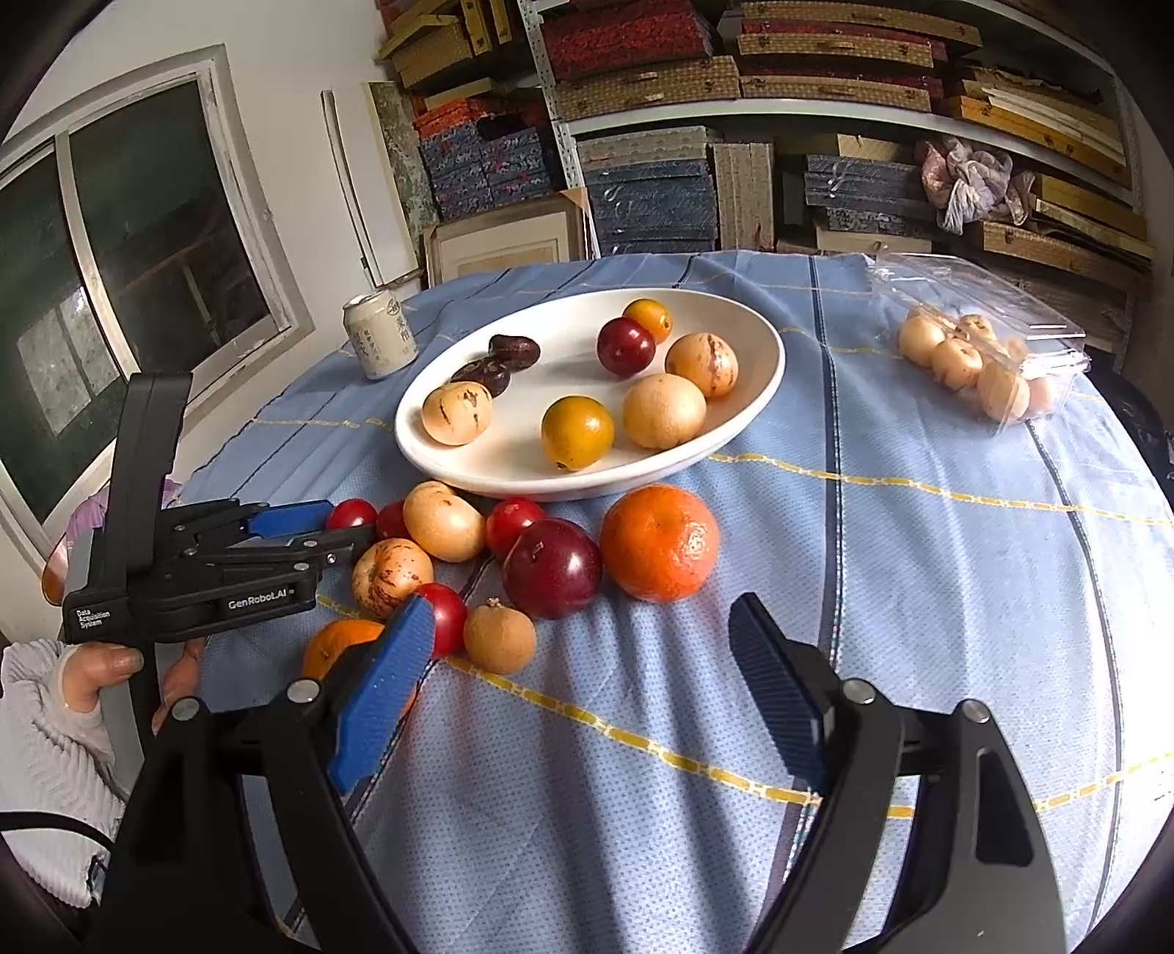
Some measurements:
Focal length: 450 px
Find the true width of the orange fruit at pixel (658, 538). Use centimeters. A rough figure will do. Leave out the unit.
5
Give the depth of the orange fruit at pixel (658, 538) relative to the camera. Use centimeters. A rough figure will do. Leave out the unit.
16
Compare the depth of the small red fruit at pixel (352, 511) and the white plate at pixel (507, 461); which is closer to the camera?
small red fruit
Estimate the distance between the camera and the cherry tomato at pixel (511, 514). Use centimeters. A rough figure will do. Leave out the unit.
20
